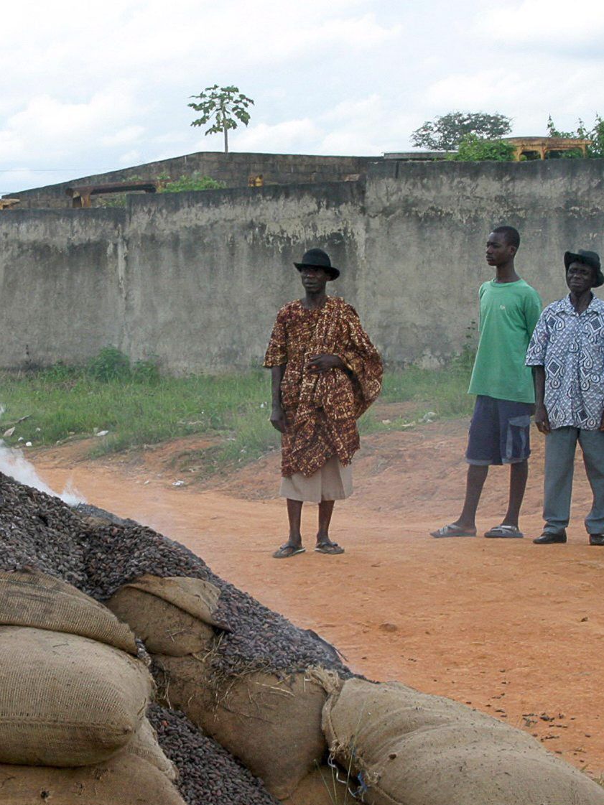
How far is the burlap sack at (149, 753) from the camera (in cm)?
297.9
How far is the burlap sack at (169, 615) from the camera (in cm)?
374.4
